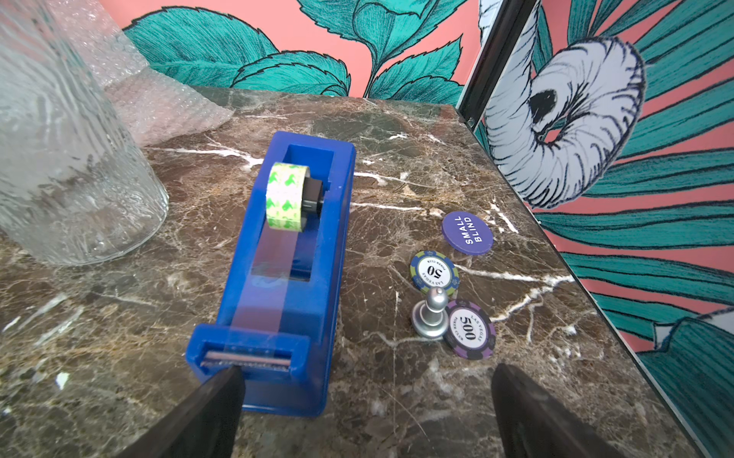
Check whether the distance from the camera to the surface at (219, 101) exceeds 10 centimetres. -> yes
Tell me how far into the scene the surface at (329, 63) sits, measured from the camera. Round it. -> 36 centimetres
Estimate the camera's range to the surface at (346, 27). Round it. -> 33 centimetres
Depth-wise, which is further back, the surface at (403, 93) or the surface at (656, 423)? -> the surface at (403, 93)
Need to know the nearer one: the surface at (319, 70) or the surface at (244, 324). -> the surface at (244, 324)
